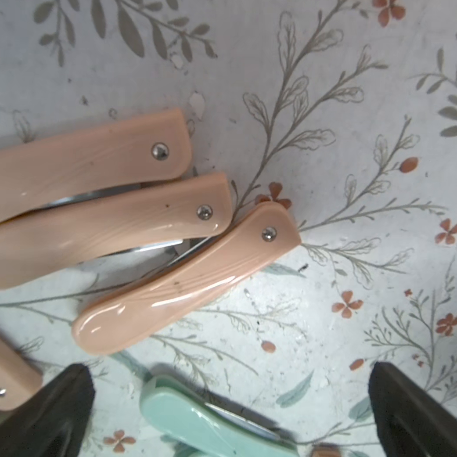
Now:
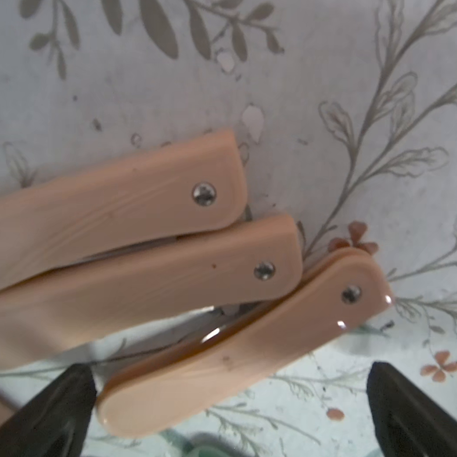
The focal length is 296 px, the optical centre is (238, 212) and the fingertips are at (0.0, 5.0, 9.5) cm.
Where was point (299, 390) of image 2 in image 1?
[238, 324]
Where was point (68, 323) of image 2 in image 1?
[56, 249]
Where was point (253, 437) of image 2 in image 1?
[202, 367]
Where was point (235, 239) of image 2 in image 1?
[182, 187]
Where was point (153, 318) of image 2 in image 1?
[122, 249]
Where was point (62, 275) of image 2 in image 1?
[54, 210]
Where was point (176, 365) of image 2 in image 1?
[137, 289]
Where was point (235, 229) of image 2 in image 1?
[183, 180]
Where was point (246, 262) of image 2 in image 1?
[190, 204]
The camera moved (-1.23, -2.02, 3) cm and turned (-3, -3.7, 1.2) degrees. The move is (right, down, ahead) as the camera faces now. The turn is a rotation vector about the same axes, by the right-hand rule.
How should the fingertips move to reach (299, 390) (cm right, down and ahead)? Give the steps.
Match in image 1: (238, 324)
Lens distortion: small
Corrected for the turn = (238, 324) rotated by (3, 3.7, -1.2) degrees = (259, 307)
Shift in y = 307 − 390 = -83 px
Pixels from centre = 307 − 212 = 95 px
Depth = (focal length × move down − pixels from centre × move ahead) ÷ shift = (296 × (-2.02) − 95 × 3) ÷ (-83) = (-597.92 − 285) ÷ (-83) = -882.92 ÷ (-83) = 10.6 cm
Right of the camera ≈ 2.2 cm
Down from the camera ≈ 6.0 cm
Offset = (right, down, depth) − fingertips = (2.2, 6.0, 10.6) − (0.0, 5.0, 9.5) = (2.2, 1.0, 1.1) cm
Is that point where the fingertips would close? maybe
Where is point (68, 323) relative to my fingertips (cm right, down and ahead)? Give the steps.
Match in image 1: (56, 249)
Lens distortion: small
Corrected for the turn = (56, 249) rotated by (3, 3.7, -1.2) degrees = (83, 236)
Shift in y = 236 − 323 = -87 px
Pixels from centre = 236 − 212 = 24 px
Depth = (focal length × move down − pixels from centre × move ahead) ÷ shift = (296 × (-2.02) − 24 × 3) ÷ (-87) = (-597.92 − 72) ÷ (-87) = -669.92 ÷ (-87) = 7.7 cm
Right of the camera ≈ -4.4 cm
Down from the camera ≈ 2.7 cm
Offset = (right, down, depth) − fingertips = (-4.4, 2.7, 7.7) − (0.0, 5.0, 9.5) = (-4.4, -2.3, -1.8) cm
Is that point where the fingertips would close? no
